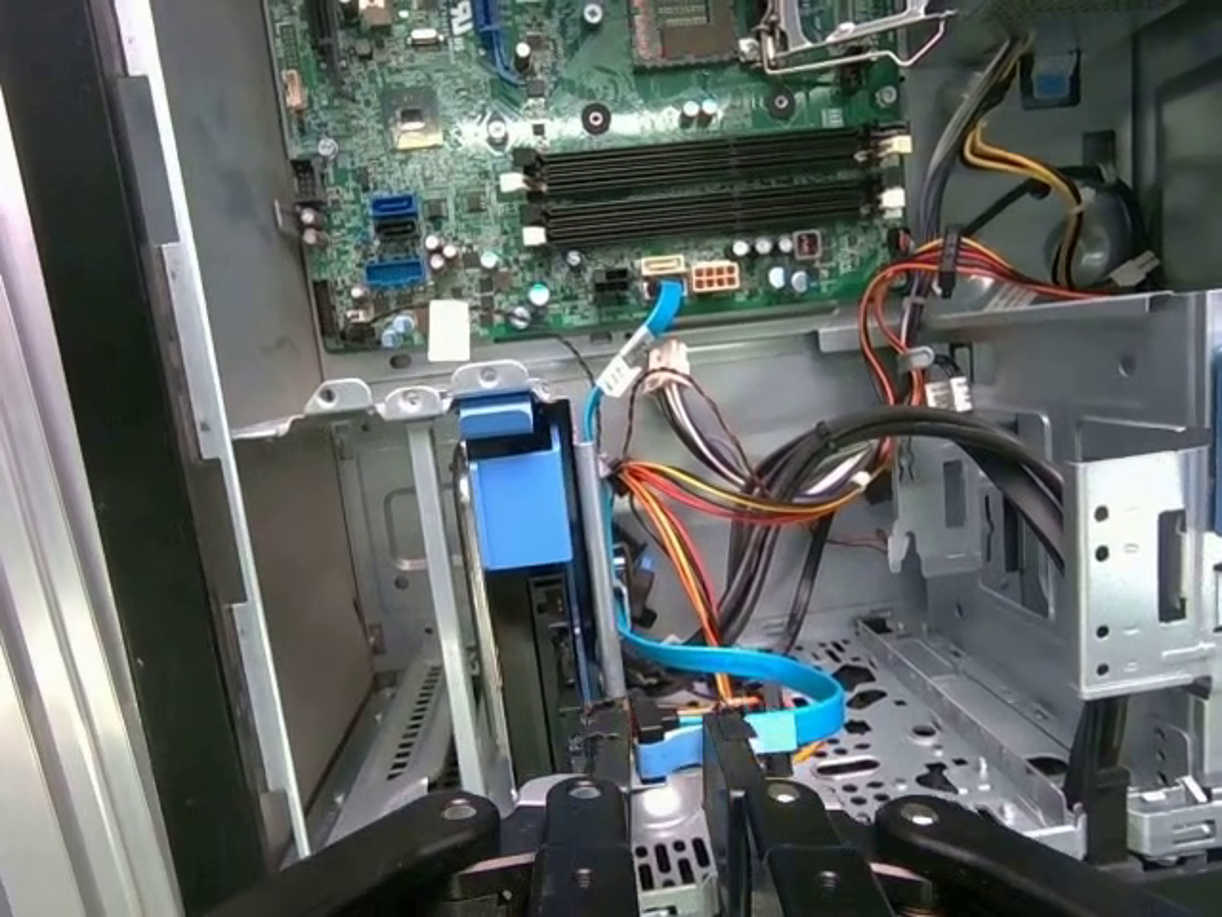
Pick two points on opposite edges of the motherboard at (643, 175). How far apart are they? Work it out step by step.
Actual size ≈ 23.7 cm
Edge pixels: (294, 175), (900, 175)
Size in pixels = 900 - 294 = 606 px
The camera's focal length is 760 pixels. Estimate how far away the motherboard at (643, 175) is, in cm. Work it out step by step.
Distance = focal length · actual size / size in pixels = 760 · 23.7 / 606 = 29.7 cm
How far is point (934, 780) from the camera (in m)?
0.233
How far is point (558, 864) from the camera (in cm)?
9.0
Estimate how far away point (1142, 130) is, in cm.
32.4
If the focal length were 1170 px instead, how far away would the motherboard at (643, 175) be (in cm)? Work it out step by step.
Distance = focal length · actual size / size in pixels = 1170 · 23.7 / 606 = 45.8 cm
